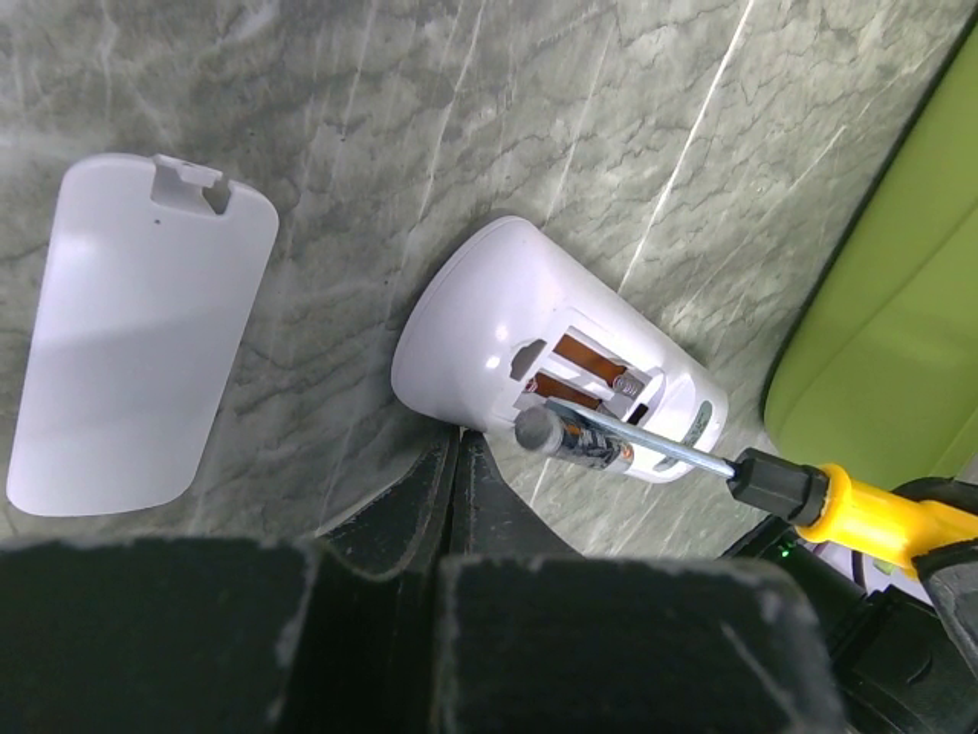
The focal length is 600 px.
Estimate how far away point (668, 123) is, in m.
0.146
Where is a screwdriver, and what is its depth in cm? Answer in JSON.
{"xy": [844, 511], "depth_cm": 13.4}
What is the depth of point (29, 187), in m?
0.076
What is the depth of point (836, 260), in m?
0.250
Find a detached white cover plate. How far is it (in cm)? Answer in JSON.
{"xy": [150, 274], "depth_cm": 8.3}
